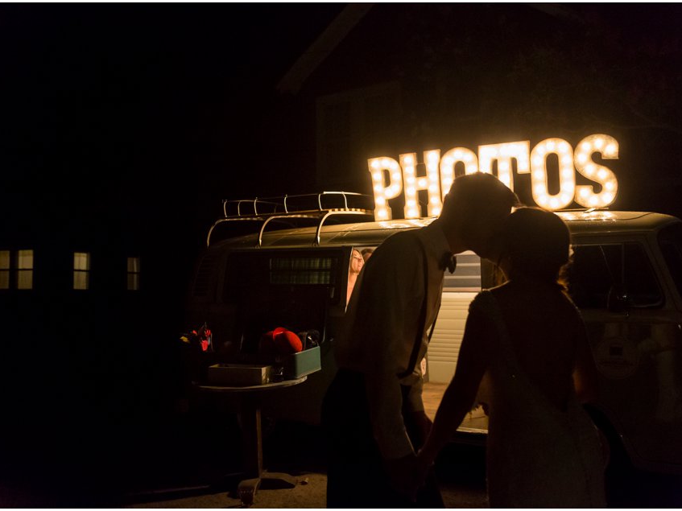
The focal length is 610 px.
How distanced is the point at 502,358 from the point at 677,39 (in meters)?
6.93

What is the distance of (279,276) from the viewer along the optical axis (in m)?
7.14

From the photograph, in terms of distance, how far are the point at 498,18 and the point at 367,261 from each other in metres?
8.36

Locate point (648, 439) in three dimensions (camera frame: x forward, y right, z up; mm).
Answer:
(4802, 2392, -1435)

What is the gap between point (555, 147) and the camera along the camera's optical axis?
25.4ft

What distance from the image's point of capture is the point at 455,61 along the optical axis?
9.59m

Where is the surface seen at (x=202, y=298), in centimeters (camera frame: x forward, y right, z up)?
(746, -169, -53)

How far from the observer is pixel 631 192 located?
29.5ft

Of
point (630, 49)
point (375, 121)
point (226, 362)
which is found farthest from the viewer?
point (375, 121)

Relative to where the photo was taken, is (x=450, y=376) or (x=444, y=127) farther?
(x=444, y=127)

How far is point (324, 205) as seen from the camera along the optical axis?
12.1 meters

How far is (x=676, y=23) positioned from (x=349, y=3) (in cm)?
654

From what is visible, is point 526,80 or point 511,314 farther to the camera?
point 526,80

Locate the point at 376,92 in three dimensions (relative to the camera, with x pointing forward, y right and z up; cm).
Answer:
(1203, 69, 320)

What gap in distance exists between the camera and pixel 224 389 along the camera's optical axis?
5249 millimetres

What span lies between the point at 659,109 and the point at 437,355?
4492 millimetres

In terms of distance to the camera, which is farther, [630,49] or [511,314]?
[630,49]

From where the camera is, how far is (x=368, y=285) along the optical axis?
91.3 inches

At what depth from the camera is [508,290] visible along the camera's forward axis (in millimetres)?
2171

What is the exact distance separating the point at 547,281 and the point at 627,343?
10.7ft

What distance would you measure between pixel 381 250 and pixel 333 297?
4.12 m

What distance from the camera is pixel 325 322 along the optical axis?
6378 mm

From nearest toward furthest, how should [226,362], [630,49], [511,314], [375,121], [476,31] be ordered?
[511,314]
[226,362]
[630,49]
[476,31]
[375,121]
